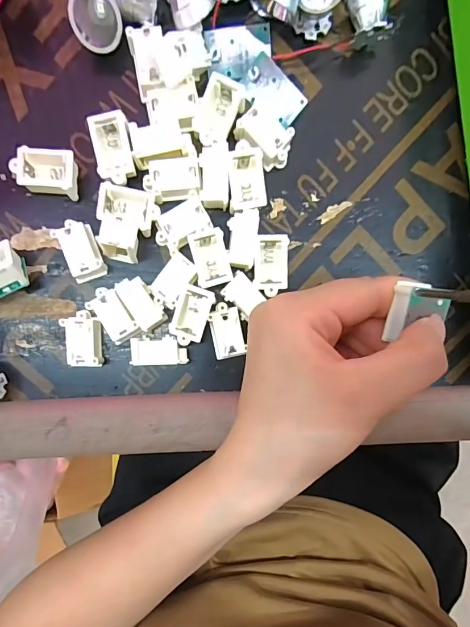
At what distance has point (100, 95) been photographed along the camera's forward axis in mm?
228

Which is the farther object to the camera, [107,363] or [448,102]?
[448,102]

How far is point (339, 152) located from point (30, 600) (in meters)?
0.32

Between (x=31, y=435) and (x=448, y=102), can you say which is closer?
(x=31, y=435)

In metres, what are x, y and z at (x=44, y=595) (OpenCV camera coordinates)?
(-0.118, 0.174, 0.204)

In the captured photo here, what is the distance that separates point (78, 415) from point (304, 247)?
0.508 ft

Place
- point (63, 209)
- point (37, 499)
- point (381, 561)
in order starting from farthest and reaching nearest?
point (37, 499), point (381, 561), point (63, 209)

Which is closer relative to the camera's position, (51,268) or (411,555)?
(51,268)

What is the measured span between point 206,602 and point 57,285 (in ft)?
0.71

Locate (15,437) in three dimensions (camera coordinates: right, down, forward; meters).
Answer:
(-0.119, 0.069, 0.198)

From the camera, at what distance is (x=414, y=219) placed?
0.774 feet

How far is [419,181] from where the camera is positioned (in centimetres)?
23.8

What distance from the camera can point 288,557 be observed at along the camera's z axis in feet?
0.86

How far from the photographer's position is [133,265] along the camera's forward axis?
22.3 cm

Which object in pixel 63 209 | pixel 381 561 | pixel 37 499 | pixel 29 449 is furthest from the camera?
pixel 37 499

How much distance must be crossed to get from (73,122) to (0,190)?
51 millimetres

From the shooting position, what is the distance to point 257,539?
0.26 metres

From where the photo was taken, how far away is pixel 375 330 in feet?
0.61

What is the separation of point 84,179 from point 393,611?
1.087ft

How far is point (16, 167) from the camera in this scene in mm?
207

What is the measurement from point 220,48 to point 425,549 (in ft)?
1.22

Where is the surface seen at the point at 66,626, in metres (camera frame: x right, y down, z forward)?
(-0.100, 0.185, 0.192)

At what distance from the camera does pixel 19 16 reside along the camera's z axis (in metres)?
0.23
